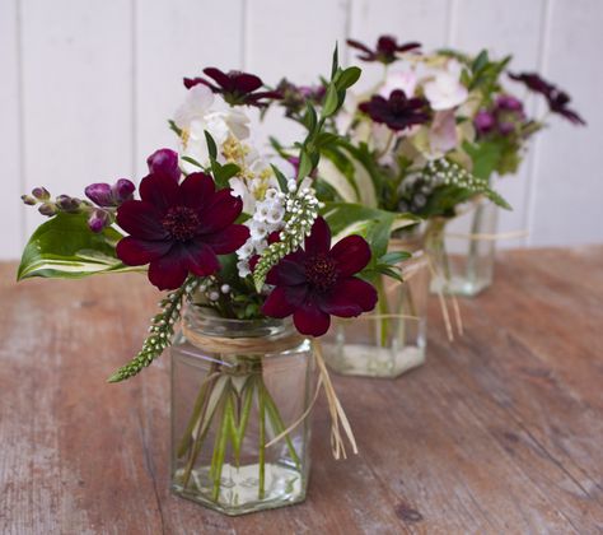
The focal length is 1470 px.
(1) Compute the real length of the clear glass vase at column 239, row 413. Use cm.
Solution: That's around 9.2 cm.
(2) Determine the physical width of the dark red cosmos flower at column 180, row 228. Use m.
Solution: Around 0.054 m across.
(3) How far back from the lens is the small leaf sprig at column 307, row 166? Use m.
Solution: It's roughly 0.659 m from the lens.
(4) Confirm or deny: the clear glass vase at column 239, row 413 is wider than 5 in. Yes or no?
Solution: No.
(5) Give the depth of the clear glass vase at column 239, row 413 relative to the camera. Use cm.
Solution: It's 70.6 cm away.
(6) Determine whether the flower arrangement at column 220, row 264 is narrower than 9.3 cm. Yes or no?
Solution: No.
